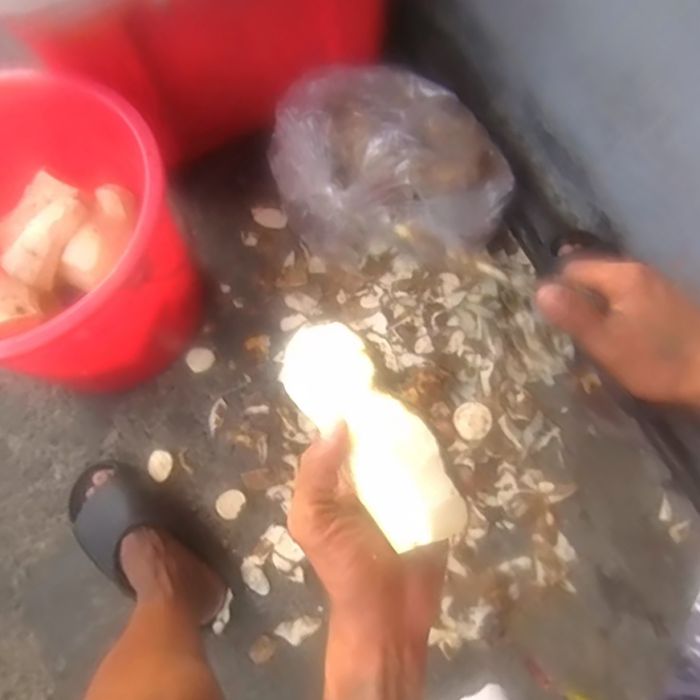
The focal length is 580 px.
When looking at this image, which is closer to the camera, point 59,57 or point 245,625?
point 59,57

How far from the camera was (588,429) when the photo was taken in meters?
0.737

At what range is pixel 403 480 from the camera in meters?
0.299

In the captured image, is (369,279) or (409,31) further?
(409,31)

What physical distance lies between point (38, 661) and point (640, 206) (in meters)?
0.874

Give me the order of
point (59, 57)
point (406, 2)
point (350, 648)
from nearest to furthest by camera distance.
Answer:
1. point (350, 648)
2. point (59, 57)
3. point (406, 2)

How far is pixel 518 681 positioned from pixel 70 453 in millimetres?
617

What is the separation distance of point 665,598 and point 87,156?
0.871 metres

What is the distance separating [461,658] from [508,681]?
0.190 feet

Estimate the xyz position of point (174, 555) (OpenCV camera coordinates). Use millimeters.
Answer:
(-190, 224, 647)

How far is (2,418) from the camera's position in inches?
30.98

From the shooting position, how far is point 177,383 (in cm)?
79.4

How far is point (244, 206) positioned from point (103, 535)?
48.0 centimetres

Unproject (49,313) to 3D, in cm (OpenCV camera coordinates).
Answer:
(-38.1, -4.7, 75.2)

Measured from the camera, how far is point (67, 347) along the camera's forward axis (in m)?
0.642

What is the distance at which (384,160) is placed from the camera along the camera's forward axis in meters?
0.691

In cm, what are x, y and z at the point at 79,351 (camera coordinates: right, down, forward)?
(-29.7, 0.1, 65.4)

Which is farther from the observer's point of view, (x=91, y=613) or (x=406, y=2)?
(x=406, y=2)

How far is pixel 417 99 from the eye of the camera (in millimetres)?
756

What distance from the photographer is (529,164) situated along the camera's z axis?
31.32 inches

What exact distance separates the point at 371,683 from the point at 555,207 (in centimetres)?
67.1

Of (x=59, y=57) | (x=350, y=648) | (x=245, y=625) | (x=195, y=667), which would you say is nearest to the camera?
(x=350, y=648)

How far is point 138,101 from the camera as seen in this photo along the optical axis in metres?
0.692
